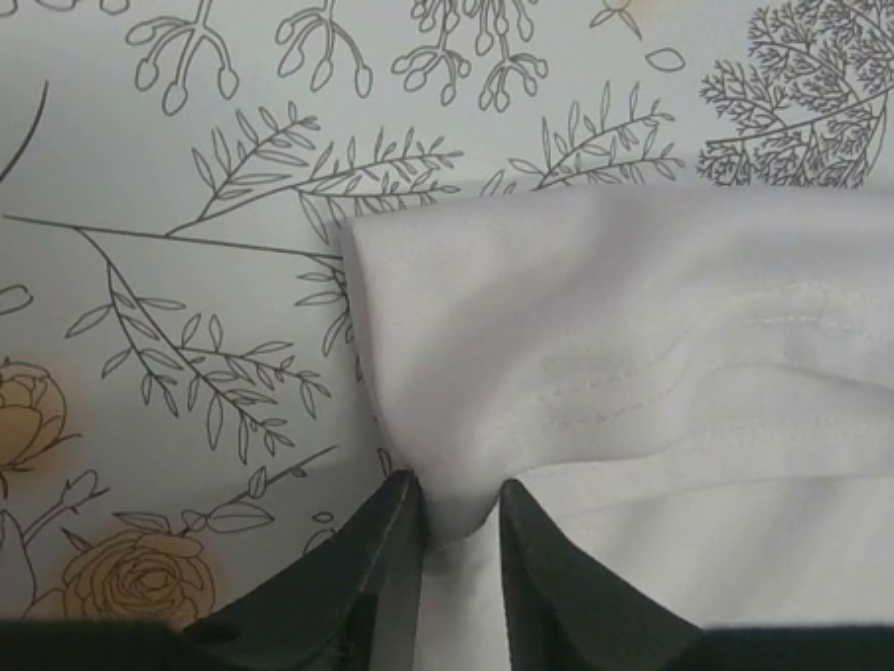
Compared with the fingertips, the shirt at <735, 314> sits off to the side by 6.1 centimetres right.
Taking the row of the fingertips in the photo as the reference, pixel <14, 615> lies below it.
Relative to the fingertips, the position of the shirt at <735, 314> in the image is higher.
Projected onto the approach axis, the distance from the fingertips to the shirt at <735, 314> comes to 4.0 centimetres.
